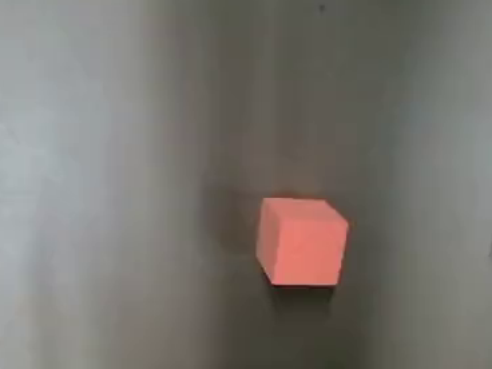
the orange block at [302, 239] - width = 8.1 centimeters.
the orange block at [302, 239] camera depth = 43.9 centimeters.
